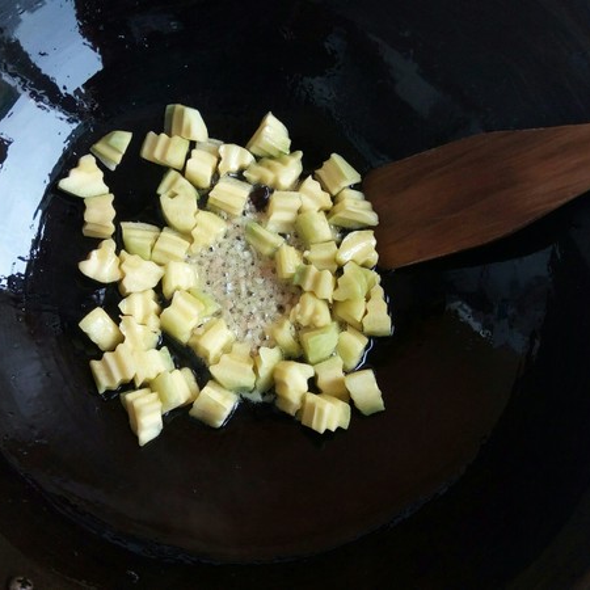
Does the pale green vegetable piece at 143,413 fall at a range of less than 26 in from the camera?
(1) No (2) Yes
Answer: (2) Yes
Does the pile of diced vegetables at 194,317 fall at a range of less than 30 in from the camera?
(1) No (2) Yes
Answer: (2) Yes
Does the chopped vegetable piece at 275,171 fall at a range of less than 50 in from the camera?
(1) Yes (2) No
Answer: (1) Yes
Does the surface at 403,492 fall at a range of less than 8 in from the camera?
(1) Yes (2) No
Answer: (2) No
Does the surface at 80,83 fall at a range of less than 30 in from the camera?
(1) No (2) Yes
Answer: (2) Yes
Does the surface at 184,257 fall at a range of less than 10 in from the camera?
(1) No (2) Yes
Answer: (1) No
